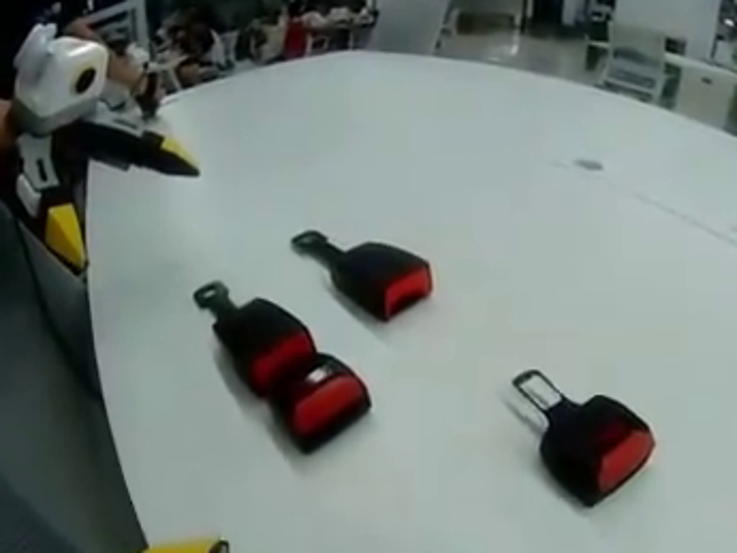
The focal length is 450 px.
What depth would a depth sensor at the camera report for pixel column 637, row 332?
310 mm
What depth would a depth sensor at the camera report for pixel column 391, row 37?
1739 mm
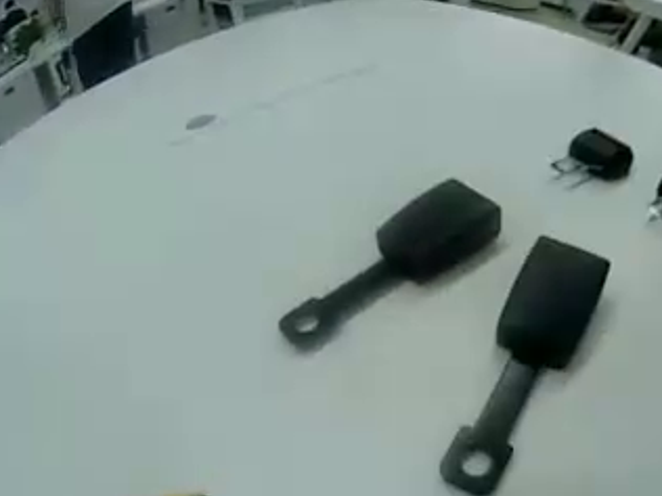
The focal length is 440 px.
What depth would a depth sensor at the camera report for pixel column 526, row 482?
167 mm
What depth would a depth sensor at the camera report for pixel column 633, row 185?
317 mm
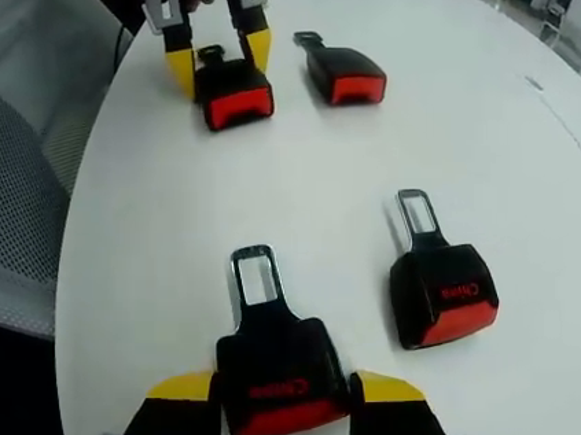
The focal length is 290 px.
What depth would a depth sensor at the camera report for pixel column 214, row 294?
146 mm
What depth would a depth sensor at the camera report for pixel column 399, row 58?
321 mm
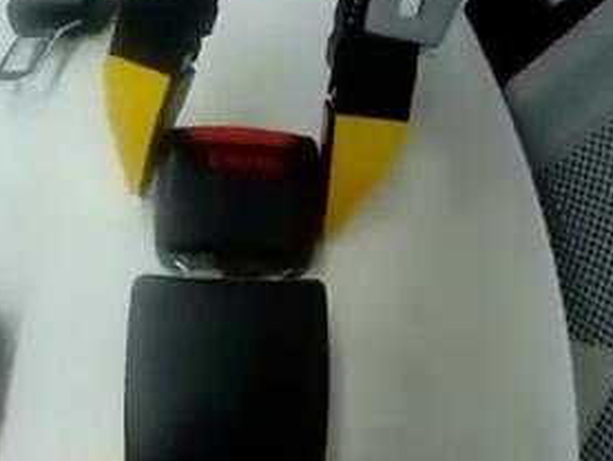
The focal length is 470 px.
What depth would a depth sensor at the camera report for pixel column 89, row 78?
182 mm
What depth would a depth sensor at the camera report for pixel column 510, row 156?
199 mm
